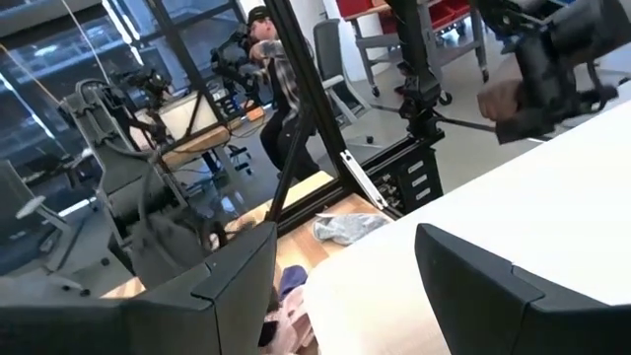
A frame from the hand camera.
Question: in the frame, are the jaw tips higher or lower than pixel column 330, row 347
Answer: In the frame, the jaw tips appear higher than pixel column 330, row 347.

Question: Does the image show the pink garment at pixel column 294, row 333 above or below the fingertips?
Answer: In the image, the pink garment at pixel column 294, row 333 is below the fingertips.

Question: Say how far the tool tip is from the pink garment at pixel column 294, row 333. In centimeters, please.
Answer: From the fingertips, the distance to the pink garment at pixel column 294, row 333 comes to 37.4 centimeters.

